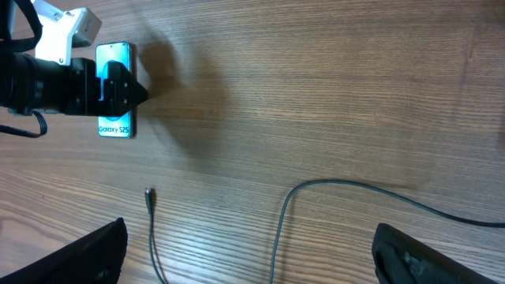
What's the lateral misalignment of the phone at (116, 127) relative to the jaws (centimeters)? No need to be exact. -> 21 cm left
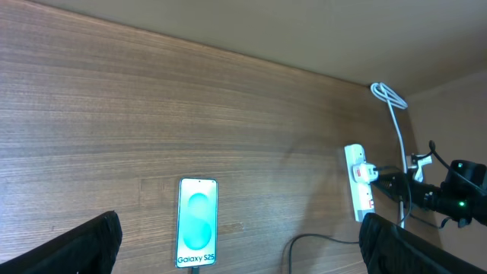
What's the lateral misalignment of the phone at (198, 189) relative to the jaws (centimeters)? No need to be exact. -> 8 cm left
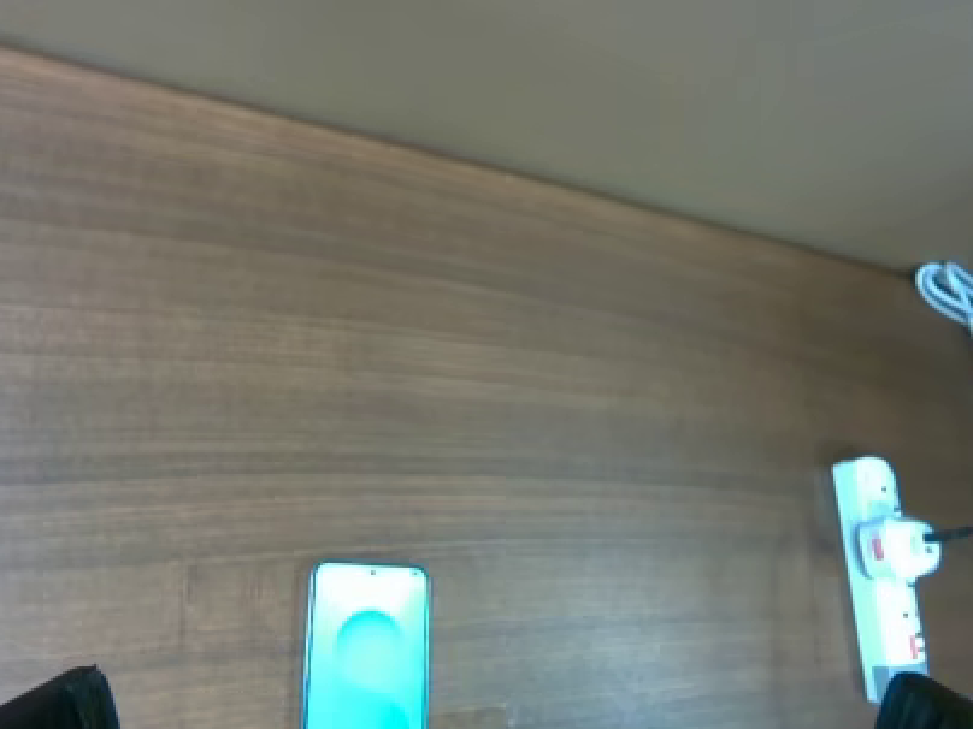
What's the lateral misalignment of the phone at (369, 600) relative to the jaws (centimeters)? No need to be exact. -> 8 cm left
